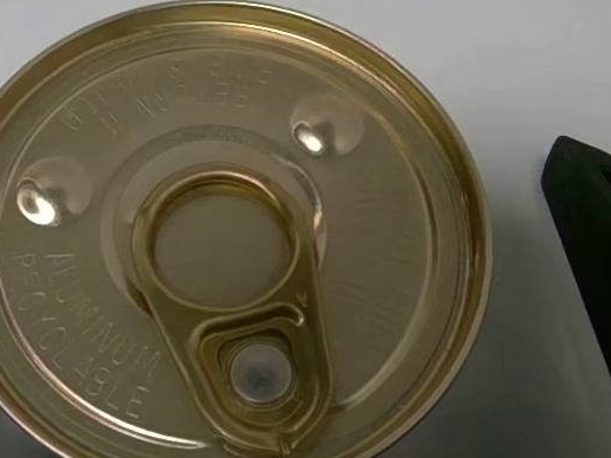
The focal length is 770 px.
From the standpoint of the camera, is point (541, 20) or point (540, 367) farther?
point (541, 20)

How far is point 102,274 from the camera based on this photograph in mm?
91

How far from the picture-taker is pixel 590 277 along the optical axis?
11.9 centimetres

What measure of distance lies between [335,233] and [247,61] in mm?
28

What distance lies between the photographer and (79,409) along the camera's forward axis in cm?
8.5

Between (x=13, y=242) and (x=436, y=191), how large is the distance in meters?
0.06

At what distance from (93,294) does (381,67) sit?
0.170 feet

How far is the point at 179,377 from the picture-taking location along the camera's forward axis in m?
0.09

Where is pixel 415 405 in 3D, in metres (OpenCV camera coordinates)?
(0.012, 0.020, 0.090)

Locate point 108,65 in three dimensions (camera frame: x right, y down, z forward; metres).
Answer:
(-0.027, -0.023, 0.103)

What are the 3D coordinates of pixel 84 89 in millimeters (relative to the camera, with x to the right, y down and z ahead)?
(-30, -19, 101)

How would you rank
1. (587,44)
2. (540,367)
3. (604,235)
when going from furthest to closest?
(587,44) → (540,367) → (604,235)

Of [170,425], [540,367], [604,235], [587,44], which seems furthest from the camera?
[587,44]

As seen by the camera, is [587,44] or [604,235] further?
[587,44]

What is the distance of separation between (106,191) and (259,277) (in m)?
0.02

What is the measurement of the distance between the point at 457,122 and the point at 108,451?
10.1 cm

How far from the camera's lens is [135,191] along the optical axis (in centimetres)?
9.6

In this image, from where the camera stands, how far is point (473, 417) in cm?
13.5

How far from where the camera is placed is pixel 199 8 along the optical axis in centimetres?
10.8

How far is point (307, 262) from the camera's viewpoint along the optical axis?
9.6 centimetres

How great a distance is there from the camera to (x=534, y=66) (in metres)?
0.17

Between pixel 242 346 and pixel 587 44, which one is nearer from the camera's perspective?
pixel 242 346
